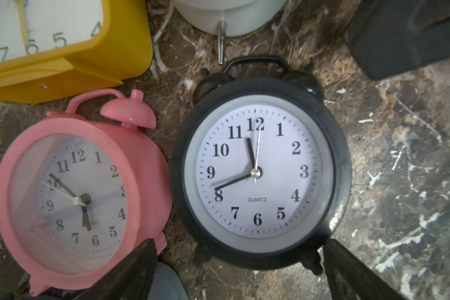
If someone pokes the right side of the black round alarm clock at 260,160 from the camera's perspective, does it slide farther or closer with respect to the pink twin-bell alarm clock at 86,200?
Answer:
Closer
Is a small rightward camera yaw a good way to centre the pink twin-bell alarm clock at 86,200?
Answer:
No
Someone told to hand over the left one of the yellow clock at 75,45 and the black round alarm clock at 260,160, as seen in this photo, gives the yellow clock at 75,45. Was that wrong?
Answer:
No
